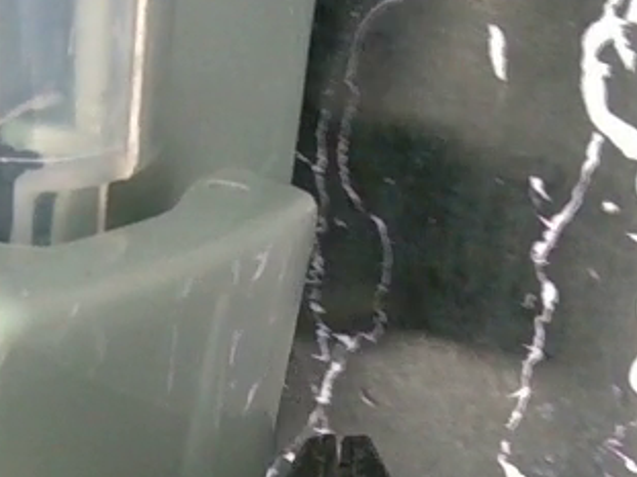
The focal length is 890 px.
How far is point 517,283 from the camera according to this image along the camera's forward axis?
0.614 feet

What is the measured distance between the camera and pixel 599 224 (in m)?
0.179

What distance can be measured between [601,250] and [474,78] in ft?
0.142

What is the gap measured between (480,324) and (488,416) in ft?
0.072

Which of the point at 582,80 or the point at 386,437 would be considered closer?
the point at 582,80

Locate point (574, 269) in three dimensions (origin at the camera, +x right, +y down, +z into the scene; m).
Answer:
(0.053, 0.007, 0.183)

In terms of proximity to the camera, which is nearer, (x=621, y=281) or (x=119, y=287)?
(x=119, y=287)

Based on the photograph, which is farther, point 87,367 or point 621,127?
point 621,127

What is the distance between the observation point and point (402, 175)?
0.618 feet

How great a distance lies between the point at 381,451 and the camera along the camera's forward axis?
20.6 centimetres

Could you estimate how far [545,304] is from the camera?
0.611 ft

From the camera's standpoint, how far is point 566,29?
0.567 ft

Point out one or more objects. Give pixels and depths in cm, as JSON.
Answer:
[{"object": "pale green latch", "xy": [80, 394], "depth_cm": 10.3}]

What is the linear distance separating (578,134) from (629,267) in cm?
2.9

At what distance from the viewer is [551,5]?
0.566 feet

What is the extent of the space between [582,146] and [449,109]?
0.027 metres

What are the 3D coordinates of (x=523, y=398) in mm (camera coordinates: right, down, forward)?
(45, 35, 193)

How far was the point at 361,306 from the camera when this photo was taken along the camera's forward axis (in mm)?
198
